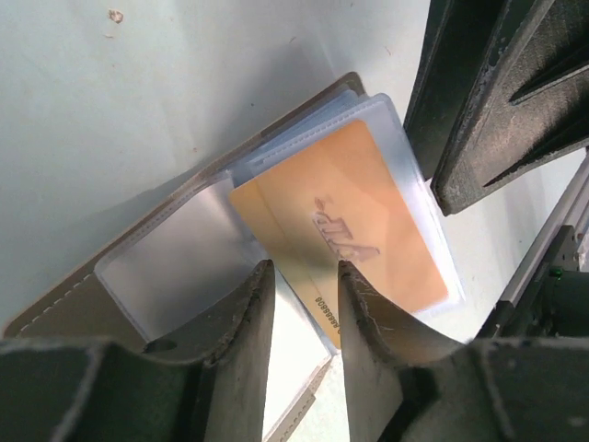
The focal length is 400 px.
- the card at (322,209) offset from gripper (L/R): Right by 0.006m
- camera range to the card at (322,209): 0.141m
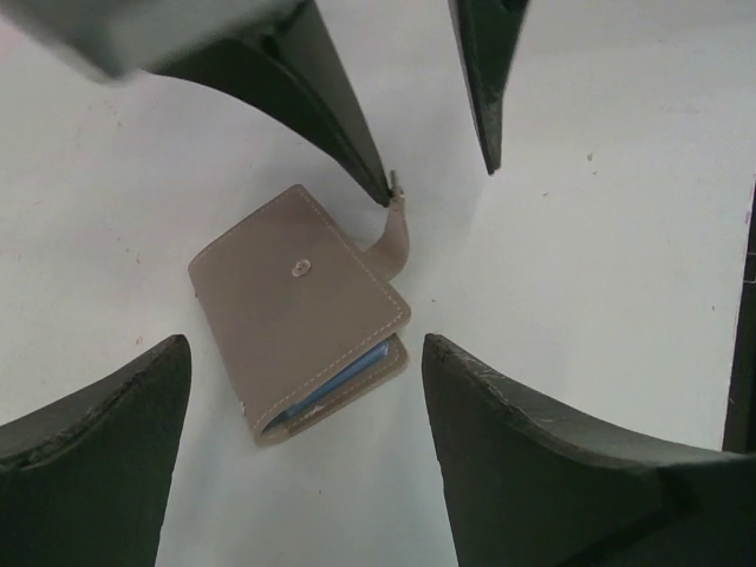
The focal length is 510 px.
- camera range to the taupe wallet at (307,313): 0.214m
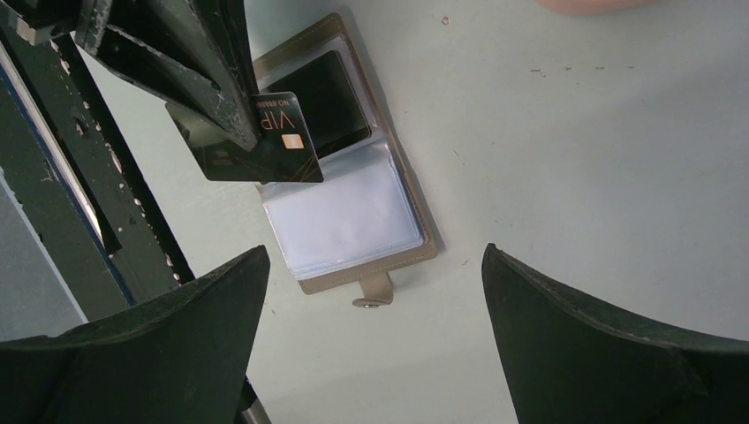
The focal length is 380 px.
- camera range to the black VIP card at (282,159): 0.205m
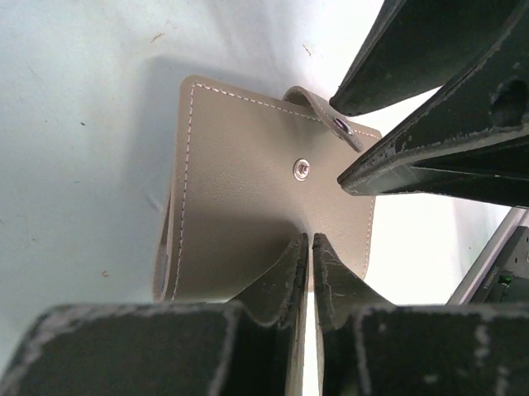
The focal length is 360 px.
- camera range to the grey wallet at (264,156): 0.133m
